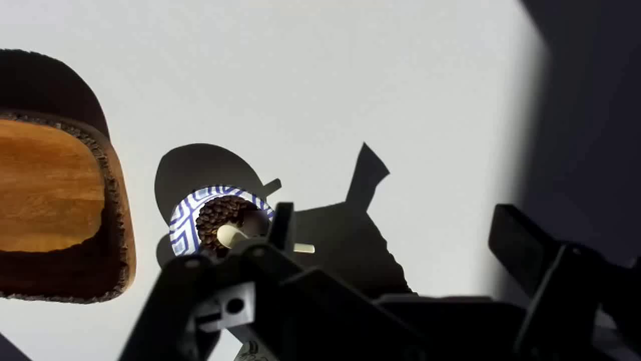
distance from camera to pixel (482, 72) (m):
0.401
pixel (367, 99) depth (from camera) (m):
0.422
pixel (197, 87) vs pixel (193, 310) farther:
pixel (197, 87)
